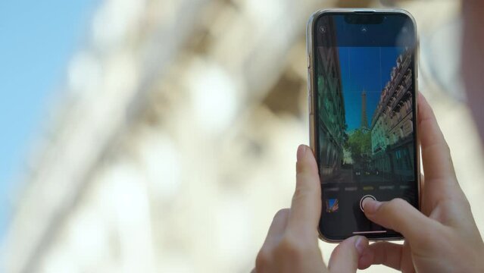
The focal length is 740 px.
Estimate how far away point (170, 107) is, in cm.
63.3
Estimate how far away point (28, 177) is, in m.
0.634
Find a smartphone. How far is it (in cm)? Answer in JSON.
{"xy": [363, 116], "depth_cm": 47.4}
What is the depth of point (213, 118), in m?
0.634
